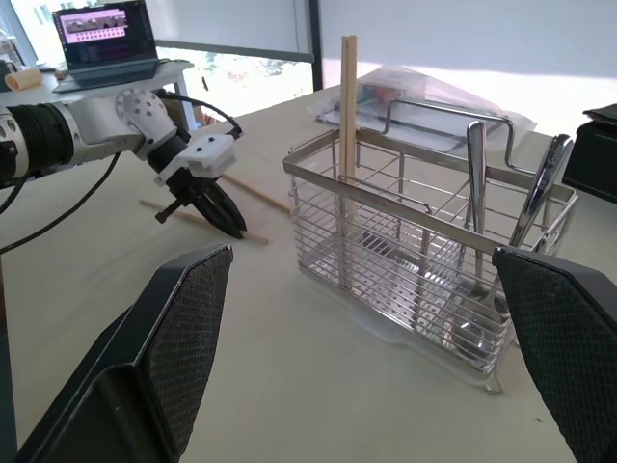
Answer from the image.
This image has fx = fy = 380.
In camera coordinates, the spot at x=117, y=267 has a depth of 0.438 m.
The distance from the camera to the spot at x=334, y=152 is 0.363 m.
The spot at x=144, y=338 sits 0.060 m from the camera.
Relative to the camera, the spot at x=557, y=316 sits at a depth of 0.075 m.
Of the spot at x=346, y=337 and the spot at x=126, y=269, the more distant from the viewpoint is the spot at x=126, y=269.
The distance from the camera to the spot at x=256, y=247 is 0.450 m.
